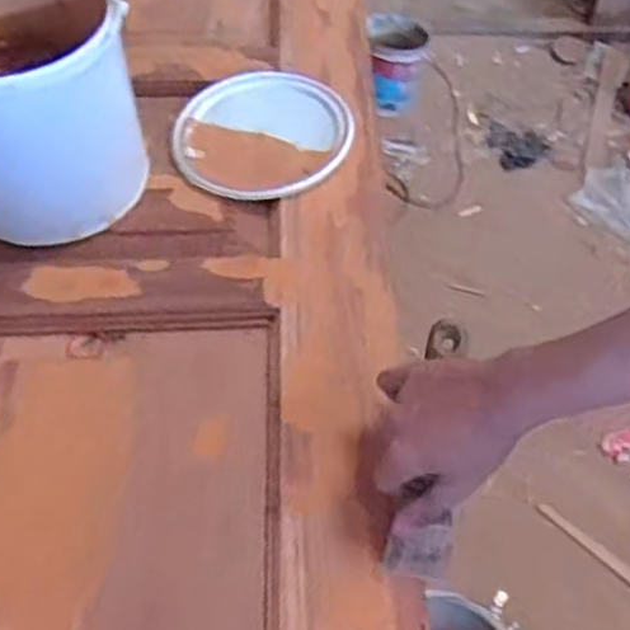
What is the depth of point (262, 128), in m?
0.865
